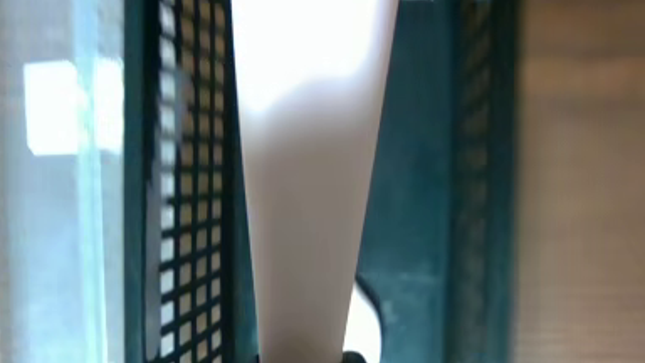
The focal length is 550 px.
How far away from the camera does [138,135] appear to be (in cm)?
18.4

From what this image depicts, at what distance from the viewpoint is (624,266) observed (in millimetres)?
242

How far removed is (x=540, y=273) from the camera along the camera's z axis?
0.248 metres

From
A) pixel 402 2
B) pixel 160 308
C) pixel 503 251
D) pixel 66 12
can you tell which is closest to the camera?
pixel 503 251

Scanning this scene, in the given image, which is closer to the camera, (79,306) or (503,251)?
(503,251)

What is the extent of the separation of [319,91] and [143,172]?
0.416 ft

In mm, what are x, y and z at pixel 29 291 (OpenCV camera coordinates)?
(-160, 60, 286)

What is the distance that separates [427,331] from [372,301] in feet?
0.094

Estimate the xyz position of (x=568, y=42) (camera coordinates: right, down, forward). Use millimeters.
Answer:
(107, -60, 244)

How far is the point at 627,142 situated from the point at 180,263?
0.196 metres

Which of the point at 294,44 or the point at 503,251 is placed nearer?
the point at 294,44

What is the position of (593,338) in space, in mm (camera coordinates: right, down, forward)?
(120, 70, 245)

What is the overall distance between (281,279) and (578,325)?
8.21 inches

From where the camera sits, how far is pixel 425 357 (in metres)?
0.252

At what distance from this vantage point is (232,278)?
0.866 feet

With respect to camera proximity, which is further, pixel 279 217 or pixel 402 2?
pixel 402 2

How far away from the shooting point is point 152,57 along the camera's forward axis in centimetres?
19.0

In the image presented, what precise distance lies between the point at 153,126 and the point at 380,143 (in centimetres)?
10.5

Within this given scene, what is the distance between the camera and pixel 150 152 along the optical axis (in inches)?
7.48

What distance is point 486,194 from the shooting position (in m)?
0.180

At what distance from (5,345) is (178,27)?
20.4cm

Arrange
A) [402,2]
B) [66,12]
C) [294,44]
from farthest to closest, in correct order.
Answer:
1. [66,12]
2. [402,2]
3. [294,44]

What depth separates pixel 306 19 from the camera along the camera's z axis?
0.236 ft
